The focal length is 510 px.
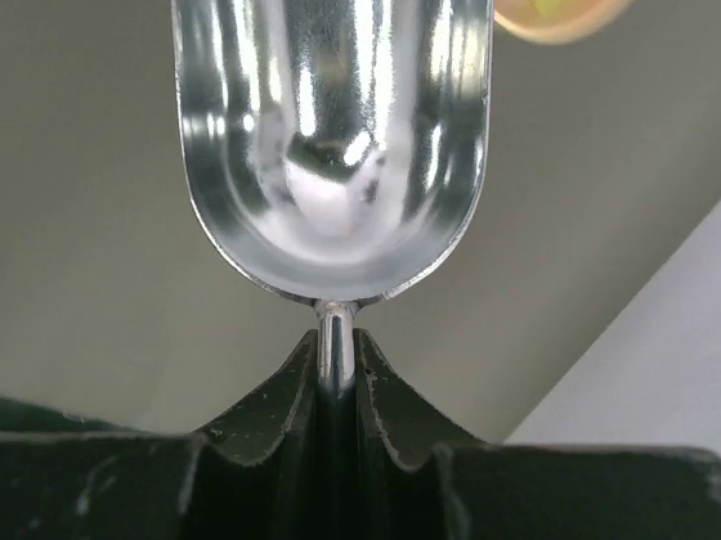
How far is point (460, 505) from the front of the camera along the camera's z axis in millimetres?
36

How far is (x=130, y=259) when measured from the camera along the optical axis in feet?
0.68

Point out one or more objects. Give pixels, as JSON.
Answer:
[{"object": "shiny metal scoop", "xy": [332, 125]}]

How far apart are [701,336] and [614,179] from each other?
13.5 centimetres

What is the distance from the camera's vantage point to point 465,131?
0.11m

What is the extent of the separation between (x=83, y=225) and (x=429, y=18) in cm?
15.8

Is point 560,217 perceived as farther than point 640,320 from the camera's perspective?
No

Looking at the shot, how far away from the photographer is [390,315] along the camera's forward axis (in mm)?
263

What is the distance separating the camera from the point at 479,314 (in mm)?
283

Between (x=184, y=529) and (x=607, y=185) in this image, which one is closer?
(x=184, y=529)

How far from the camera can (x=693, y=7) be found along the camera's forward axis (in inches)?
9.10

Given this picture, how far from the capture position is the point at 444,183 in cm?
10.9

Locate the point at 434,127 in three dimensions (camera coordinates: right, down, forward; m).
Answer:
(0.016, -0.030, 0.106)

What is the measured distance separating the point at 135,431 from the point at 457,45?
23.3 centimetres

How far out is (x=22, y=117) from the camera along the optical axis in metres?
0.17

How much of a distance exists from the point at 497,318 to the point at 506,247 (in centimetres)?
4.6

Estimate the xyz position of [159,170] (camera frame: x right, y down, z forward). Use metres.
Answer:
(-0.078, -0.039, 0.193)

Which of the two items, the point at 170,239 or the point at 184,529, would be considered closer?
the point at 184,529
